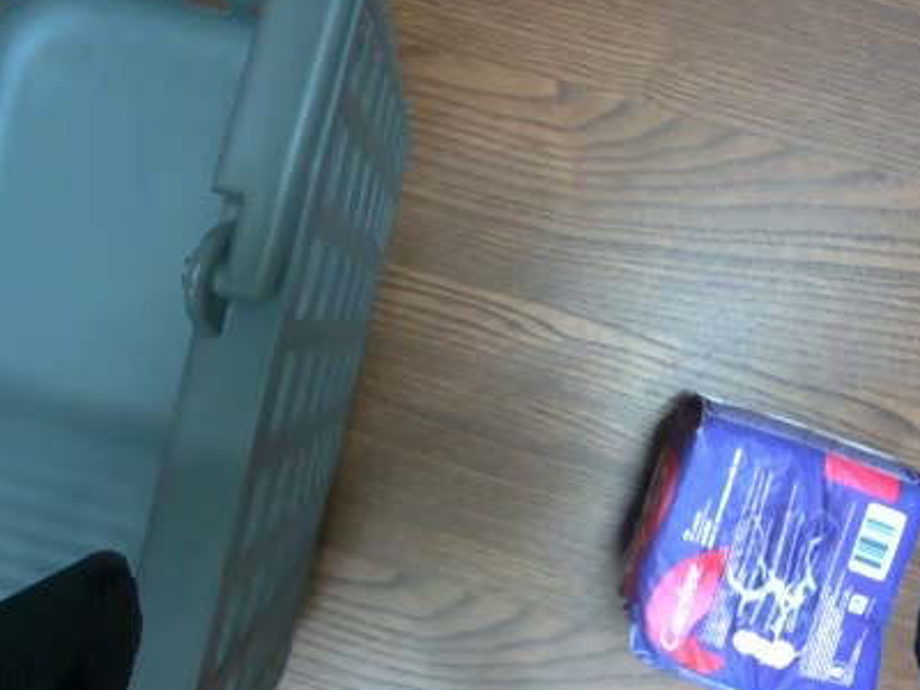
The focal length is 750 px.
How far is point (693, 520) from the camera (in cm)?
35.1
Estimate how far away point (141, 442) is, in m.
0.411
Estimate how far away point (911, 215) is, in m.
0.408
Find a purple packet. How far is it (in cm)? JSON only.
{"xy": [780, 516], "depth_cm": 34.7}
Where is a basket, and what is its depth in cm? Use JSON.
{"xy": [60, 72], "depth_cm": 41.7}
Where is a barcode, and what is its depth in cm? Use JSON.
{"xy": [884, 525], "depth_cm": 34.7}
